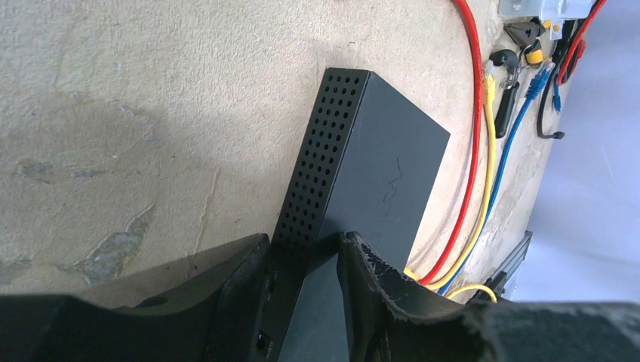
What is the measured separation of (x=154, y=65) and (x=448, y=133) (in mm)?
166

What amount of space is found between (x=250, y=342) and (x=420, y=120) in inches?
5.17

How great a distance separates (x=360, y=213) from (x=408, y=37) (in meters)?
0.11

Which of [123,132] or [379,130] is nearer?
[123,132]

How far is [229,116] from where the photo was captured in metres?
0.12

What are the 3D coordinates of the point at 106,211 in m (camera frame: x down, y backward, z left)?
(0.008, -0.098, 0.066)

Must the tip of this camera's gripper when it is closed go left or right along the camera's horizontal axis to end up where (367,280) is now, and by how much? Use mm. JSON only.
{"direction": "right", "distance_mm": 20}

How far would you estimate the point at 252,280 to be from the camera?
0.354ft

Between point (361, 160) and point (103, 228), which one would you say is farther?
point (361, 160)

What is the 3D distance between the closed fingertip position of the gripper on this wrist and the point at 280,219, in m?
0.01

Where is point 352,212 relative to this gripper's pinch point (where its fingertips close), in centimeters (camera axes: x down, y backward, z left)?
(-1.1, -0.1, -2.0)

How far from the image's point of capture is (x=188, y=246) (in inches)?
4.78

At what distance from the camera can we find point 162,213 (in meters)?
0.11

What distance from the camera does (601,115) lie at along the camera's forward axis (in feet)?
2.01

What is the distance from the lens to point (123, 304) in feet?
0.36

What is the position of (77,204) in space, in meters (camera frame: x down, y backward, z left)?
(0.006, -0.092, 0.071)

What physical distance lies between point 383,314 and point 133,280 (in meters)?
0.09

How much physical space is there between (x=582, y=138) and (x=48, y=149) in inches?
31.96

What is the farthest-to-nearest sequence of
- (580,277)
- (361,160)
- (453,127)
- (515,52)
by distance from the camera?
(580,277) > (515,52) > (453,127) > (361,160)

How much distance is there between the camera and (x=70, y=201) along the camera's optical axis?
90mm

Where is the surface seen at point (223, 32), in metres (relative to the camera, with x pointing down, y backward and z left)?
(-0.051, -0.109, 0.034)

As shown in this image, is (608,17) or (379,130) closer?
(379,130)

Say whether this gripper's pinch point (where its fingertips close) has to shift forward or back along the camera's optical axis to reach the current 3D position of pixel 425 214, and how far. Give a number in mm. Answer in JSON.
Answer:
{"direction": "forward", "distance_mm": 129}

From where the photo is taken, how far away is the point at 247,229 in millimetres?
140

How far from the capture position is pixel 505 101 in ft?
1.10

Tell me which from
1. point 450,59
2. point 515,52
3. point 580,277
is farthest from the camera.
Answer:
point 580,277

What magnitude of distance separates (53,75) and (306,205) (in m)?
0.09
